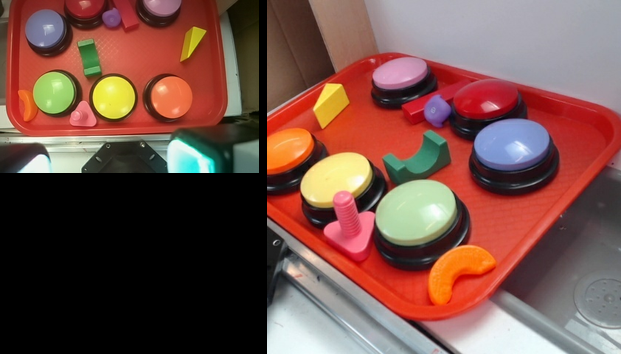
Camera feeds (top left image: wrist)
Roughly how long would you say the yellow wedge at pixel (191, 43) is?
[a] 5.7cm [b] 9.9cm [c] 29.8cm [d] 17.2cm
a
What's the grasp width for the yellow button at pixel (113, 96)?
[a] 15.2cm [b] 8.2cm
b
